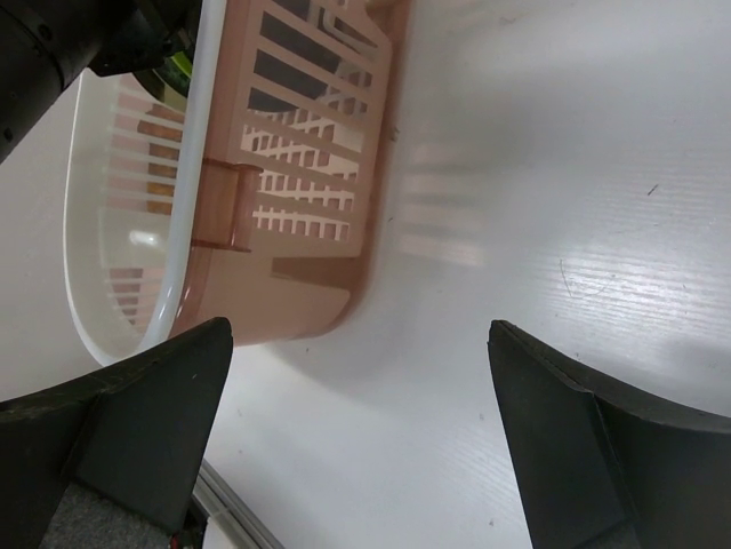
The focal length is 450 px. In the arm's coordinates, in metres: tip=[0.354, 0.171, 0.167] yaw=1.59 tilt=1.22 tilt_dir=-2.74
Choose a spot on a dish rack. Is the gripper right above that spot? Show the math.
Dish rack: at (230, 208)
Spot straight below the gripper: (557, 340)
Gap right in the image ≈ -0.102 m
Gap up in the image ≈ 0.066 m
Image right, in the arm's axes = (cos(yaw), sin(yaw)) = (cos(1.59), sin(1.59)) = (-0.019, 1.000)
Image up, in the arm's axes = (-sin(yaw), cos(yaw)) = (-1.000, -0.019)
Move = gap right * image right + gap up * image up = -0.102 * (-0.019, 1.000) + 0.066 * (-1.000, -0.019) = (-0.064, -0.103) m
New position = tip + move = (0.354, 0.171) + (-0.064, -0.103) = (0.290, 0.068) m
Length of the move = sqrt((-0.064)^2 + (-0.103)^2) = 0.121 m
Lined up (within 0.02 m)? 0.121 >= 0.02, so no
